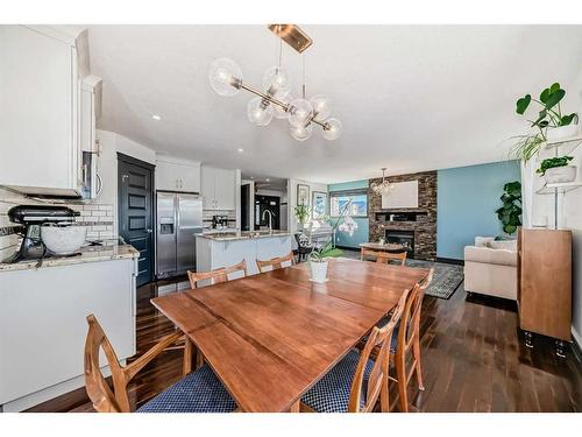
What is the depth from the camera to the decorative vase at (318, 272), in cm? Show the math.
Edge pixels: (319, 260), (319, 283)
True span across the view ≈ 16.9 cm
Span in pixels = 283 - 260 = 23 px
Focal length ≈ 220 px
Distance from the camera = focal length × true span / span in pixels = 220 × 16.9 / 23 = 161.7 cm
